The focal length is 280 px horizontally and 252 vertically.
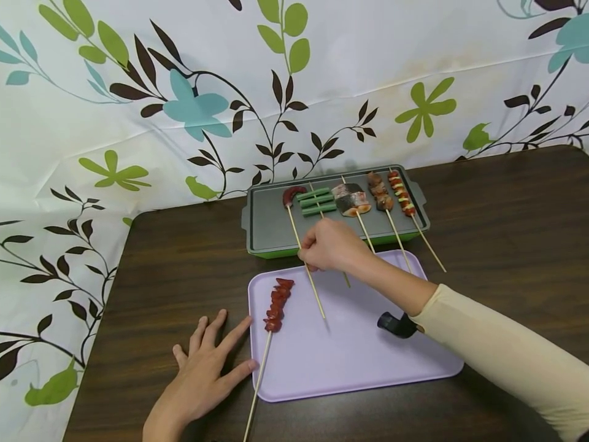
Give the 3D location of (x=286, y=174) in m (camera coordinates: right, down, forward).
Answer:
(-0.018, -0.110, 0.600)

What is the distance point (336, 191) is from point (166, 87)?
0.327 m

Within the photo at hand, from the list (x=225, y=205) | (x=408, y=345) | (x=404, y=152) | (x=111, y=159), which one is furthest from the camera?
(x=225, y=205)

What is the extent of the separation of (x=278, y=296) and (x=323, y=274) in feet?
0.316

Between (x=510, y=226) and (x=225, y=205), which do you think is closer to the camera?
(x=510, y=226)

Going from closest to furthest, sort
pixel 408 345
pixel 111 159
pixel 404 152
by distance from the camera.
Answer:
pixel 408 345
pixel 111 159
pixel 404 152

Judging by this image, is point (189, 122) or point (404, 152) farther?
point (404, 152)

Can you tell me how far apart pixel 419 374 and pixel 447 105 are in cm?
47.4

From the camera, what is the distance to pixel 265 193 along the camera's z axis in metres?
0.556

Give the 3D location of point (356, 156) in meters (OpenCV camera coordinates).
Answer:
(0.127, -0.146, 0.577)

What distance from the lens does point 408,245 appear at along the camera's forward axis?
1.679 ft

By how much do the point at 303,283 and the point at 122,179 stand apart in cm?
40.7

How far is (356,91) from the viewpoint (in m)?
0.431

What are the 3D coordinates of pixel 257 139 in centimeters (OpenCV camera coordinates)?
(-6.5, -15.8, 49.2)

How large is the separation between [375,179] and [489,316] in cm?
31.2

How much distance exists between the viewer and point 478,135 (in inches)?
22.14

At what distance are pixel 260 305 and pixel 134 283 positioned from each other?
0.277 meters

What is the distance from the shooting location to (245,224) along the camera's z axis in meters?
0.521

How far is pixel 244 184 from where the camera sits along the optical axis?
0.605m

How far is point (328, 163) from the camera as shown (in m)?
0.585

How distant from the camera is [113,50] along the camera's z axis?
0.349m

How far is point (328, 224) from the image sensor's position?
1.302ft

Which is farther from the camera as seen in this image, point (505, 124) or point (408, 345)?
point (505, 124)
